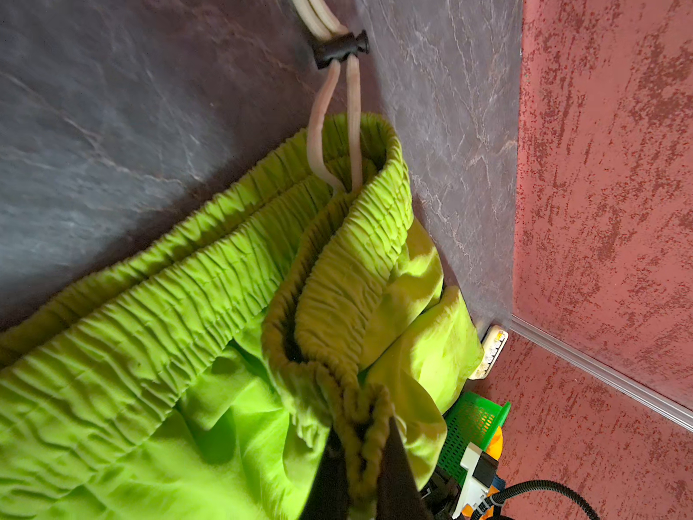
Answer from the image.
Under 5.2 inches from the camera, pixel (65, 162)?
yep
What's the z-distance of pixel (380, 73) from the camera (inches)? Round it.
approx. 6 inches
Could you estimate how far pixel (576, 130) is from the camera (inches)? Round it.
approx. 12 inches
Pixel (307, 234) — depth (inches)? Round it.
approx. 5 inches
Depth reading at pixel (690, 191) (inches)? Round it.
approx. 11 inches
